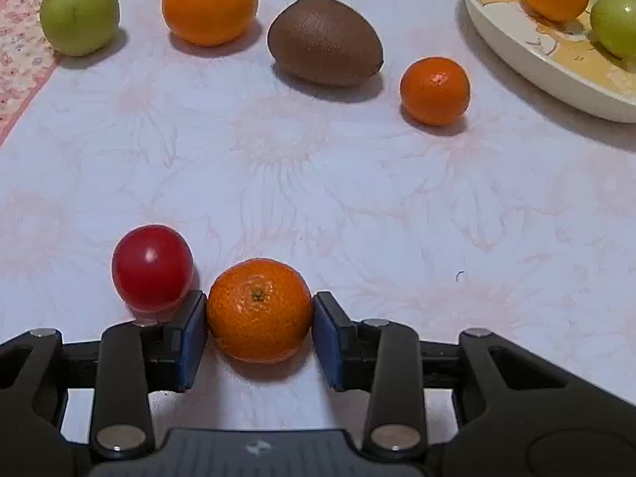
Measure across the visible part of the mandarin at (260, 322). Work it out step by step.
Physical span: about 3.2 cm
Endpoints: (260, 258), (260, 365)
Apparent span = 365 - 258 = 107 px
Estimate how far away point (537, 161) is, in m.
0.218
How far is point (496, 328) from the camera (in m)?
0.165
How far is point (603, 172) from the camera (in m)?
0.213
